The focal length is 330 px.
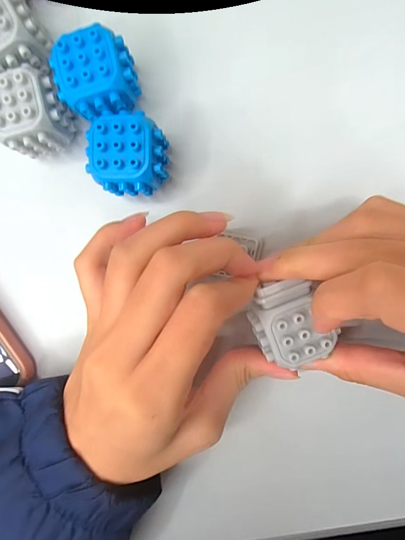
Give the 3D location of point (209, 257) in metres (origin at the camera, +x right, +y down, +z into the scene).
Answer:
(0.003, -0.005, 0.131)

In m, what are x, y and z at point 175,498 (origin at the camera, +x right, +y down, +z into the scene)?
(-0.016, 0.135, 0.197)

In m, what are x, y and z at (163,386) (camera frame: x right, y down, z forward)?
(-0.014, 0.042, 0.120)

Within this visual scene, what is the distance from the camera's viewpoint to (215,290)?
125 millimetres

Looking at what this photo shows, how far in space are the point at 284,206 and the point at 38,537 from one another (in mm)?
198

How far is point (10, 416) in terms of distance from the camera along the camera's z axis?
175 millimetres

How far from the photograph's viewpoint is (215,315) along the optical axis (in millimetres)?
124

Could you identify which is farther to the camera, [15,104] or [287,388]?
[287,388]

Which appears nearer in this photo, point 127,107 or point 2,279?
point 127,107

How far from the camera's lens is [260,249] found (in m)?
0.178

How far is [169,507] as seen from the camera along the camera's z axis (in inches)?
7.76

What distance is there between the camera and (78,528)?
0.153 metres

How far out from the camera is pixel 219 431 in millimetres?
158

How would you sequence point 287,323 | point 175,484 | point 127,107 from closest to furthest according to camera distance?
point 287,323 < point 127,107 < point 175,484

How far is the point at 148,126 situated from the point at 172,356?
106 mm

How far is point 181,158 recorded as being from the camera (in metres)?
0.187

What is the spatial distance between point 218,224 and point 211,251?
0.019 metres

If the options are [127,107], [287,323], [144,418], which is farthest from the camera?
[127,107]

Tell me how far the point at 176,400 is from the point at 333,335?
0.078m

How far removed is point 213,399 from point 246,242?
3.16 inches

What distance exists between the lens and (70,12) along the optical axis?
0.187 meters

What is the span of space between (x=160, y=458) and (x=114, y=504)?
1.19 inches

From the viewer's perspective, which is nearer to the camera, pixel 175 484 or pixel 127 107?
pixel 127 107
